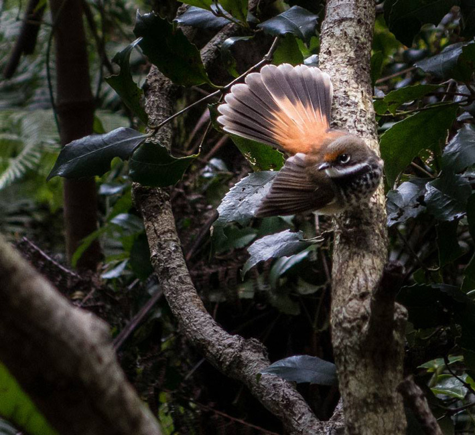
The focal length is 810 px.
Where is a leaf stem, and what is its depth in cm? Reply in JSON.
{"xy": [221, 90], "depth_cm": 60.9}
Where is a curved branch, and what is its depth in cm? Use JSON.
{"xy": [187, 296], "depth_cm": 56.6}
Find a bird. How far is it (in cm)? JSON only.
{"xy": [303, 138], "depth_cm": 62.6}
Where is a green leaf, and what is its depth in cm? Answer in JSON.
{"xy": [95, 152], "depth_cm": 57.2}
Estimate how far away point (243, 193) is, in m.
0.55
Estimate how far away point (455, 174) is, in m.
0.56
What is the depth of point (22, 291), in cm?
31.8
